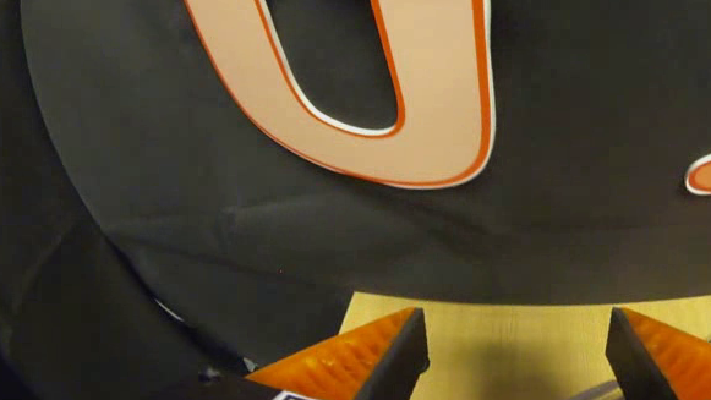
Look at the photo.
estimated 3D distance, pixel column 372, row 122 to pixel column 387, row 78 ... 5.1 centimetres
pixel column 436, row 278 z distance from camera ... 61.0 centimetres
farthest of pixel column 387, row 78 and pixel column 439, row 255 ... pixel column 439, row 255
